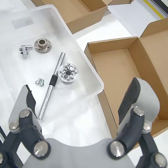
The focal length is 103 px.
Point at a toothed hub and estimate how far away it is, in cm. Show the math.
Location: (67, 72)
Edges: (63, 64), (72, 82)
Size in the image = sqrt((72 - 63)^2 + (82 - 64)^2) = 20 px
Actual size ≈ 5.8 cm
Depth = focal length * actual size / size in the image = 103 * 5.8 / 20 = 29.9 cm
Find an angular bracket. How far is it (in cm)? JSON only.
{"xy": [24, 49], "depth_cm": 32.3}
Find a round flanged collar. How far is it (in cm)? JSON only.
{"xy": [42, 45], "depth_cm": 33.4}
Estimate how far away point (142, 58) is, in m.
0.377
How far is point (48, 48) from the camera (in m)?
0.352
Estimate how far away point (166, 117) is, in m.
0.341
